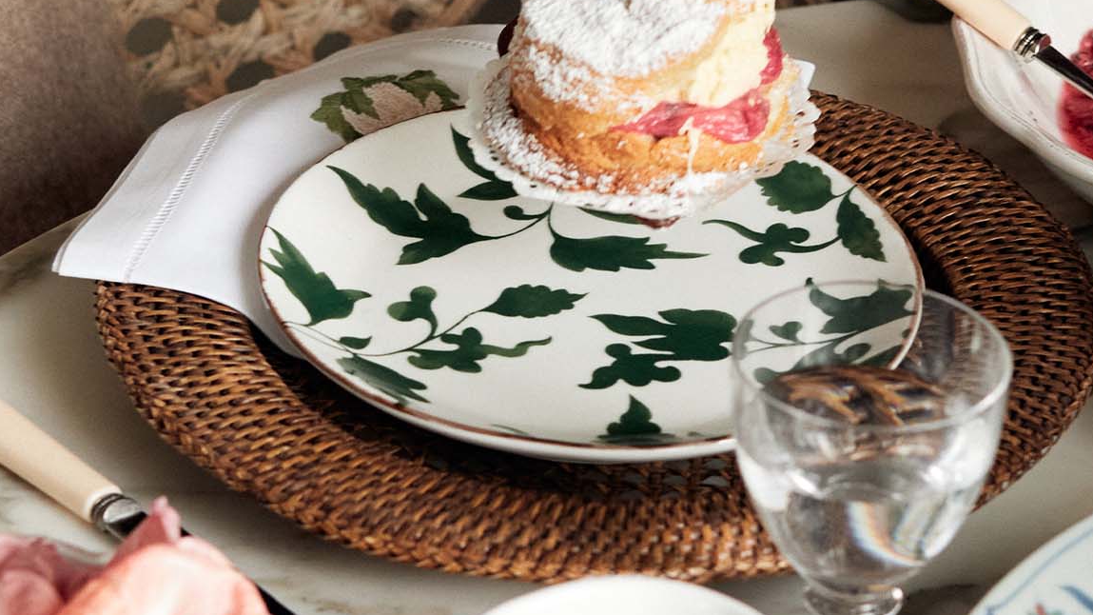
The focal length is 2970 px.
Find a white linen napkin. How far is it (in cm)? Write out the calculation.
Pixel: (254, 165)
Edges: (60, 273), (497, 27)
Size in the image = √((497 − 60)² + (273 − 27)²) = 501 px
True size ≈ 17.9 cm
Depth = focal length × true size ÷ size in the image = 2970 × 17.9 ÷ 501 = 106.1 cm
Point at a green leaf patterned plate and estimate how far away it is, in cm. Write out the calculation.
Pixel: (566, 294)
Edges: (261, 282), (916, 314)
Size in the image = √((916 − 261)² + (314 − 282)²) = 656 px
True size ≈ 22.4 cm
Depth = focal length × true size ÷ size in the image = 2970 × 22.4 ÷ 656 = 101.4 cm
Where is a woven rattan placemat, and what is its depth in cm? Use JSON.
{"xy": [598, 503], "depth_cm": 91.7}
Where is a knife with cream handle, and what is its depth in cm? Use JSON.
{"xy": [62, 476], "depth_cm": 91.6}
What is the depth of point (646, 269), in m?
1.03
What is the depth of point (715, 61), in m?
1.02
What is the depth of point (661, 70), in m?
1.01
